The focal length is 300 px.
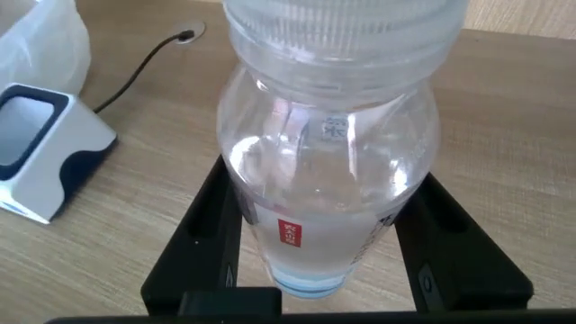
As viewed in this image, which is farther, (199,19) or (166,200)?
(199,19)

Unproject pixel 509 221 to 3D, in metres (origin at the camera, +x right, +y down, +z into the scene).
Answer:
(0.172, 0.048, 0.221)

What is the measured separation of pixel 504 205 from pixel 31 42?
18.58 inches

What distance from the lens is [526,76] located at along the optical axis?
0.941ft

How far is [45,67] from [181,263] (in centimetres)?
36.6

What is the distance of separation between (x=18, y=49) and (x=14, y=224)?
6.90 inches

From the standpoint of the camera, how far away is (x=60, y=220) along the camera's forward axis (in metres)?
0.276

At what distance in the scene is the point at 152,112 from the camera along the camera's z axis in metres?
0.338

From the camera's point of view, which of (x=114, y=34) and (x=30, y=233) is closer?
(x=30, y=233)

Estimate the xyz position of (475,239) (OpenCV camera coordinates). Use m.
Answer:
(0.050, 0.021, 0.076)

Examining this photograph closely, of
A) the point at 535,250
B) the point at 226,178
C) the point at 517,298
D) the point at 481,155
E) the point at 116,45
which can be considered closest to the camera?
the point at 517,298

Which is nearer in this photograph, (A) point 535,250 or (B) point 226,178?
(B) point 226,178

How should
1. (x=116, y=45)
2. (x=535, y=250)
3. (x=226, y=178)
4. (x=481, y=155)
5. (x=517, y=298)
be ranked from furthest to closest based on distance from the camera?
(x=116, y=45)
(x=481, y=155)
(x=535, y=250)
(x=226, y=178)
(x=517, y=298)

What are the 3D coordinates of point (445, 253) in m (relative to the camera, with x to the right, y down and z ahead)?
(0.040, 0.024, 0.073)

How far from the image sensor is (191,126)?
0.317 m

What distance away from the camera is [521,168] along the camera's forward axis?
0.241m

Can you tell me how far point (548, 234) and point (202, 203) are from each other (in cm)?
25.4

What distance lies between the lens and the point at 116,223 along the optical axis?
0.266m

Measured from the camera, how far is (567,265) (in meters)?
0.201

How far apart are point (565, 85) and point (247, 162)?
34.7 cm

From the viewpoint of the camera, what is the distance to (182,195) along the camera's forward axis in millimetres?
272

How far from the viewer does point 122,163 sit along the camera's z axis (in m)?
0.304
